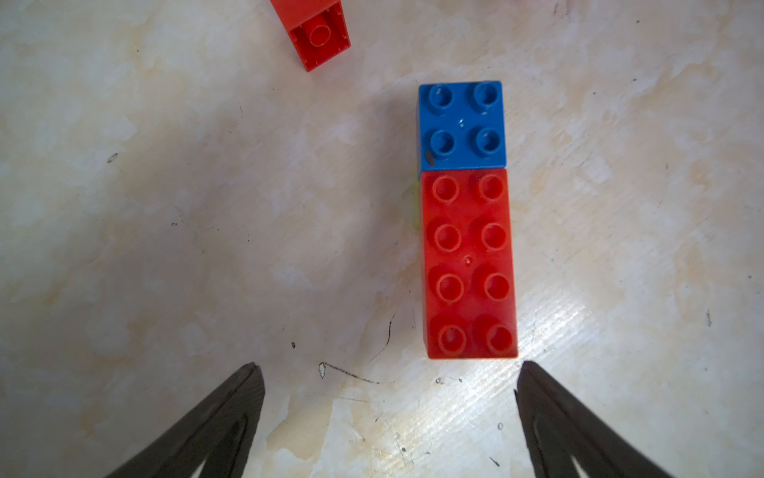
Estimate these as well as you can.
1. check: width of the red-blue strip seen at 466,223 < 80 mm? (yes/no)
yes
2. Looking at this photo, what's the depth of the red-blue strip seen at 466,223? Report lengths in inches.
Roughly 4 in from the viewpoint.
